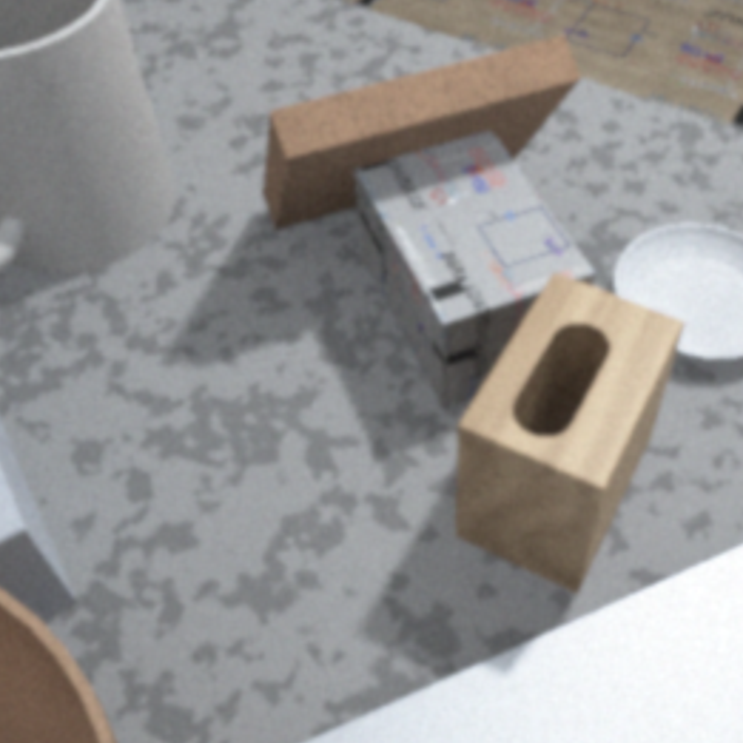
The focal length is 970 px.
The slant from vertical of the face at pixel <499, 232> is 90°.
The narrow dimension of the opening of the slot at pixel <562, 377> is 16 millimeters.
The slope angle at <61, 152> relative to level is 90°.
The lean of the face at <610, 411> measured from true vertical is 90°.
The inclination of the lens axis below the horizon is 53°.
